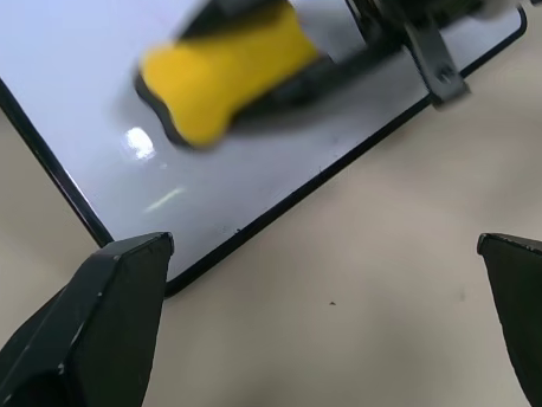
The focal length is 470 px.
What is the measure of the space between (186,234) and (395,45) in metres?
0.101

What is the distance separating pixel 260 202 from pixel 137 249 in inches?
3.86

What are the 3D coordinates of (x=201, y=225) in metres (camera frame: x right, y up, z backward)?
(-0.025, -0.008, -0.171)

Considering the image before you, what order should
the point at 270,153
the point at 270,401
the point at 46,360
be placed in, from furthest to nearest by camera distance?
the point at 270,153, the point at 270,401, the point at 46,360

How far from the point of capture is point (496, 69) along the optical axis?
23.9 centimetres

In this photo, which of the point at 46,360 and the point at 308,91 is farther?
the point at 308,91

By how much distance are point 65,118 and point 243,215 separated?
0.070 m

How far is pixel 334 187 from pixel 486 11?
0.085m

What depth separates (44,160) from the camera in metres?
0.154

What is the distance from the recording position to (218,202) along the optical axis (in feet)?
0.573

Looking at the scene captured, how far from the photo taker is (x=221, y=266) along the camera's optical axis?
0.169 meters

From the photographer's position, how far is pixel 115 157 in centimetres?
16.2

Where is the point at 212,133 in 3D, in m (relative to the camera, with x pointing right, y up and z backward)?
(-0.020, 0.024, -0.164)

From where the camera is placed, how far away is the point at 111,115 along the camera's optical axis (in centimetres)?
16.3

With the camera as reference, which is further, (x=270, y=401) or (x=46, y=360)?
(x=270, y=401)

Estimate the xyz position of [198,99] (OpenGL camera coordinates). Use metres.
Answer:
(-0.024, 0.034, -0.155)

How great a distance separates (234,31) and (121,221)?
75 mm

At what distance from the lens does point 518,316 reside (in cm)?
8.6

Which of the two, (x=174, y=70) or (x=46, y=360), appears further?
(x=174, y=70)

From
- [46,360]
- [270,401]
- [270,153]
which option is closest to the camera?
[46,360]

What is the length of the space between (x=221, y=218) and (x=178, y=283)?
0.093 feet

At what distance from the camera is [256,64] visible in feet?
0.522

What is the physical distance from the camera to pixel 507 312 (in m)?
0.091
